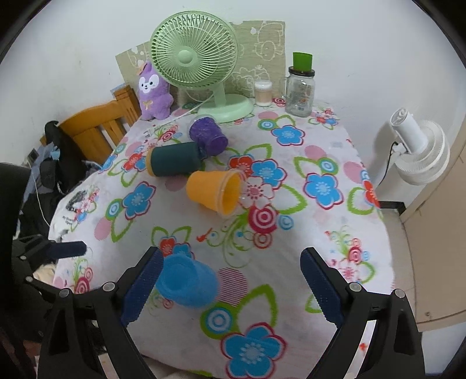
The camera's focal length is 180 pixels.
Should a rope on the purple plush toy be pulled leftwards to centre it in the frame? no
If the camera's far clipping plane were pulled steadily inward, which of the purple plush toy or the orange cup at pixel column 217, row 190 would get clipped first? the purple plush toy
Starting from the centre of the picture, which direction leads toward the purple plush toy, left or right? left
